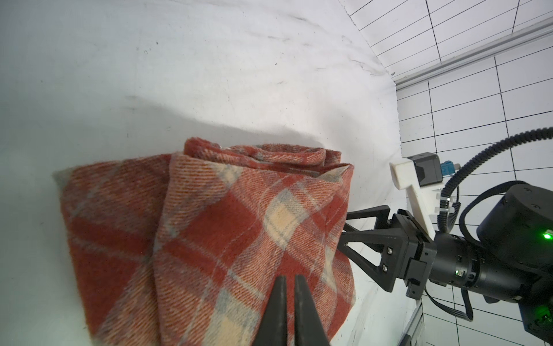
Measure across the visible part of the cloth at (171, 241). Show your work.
True size ≈ 20.4 cm
Opposite edges: (68, 243), (337, 240)
Size in pixels = √((337 − 68)² + (243 − 240)²) = 269 px
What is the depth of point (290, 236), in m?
0.174
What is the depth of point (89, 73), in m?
0.118
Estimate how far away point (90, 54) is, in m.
0.119
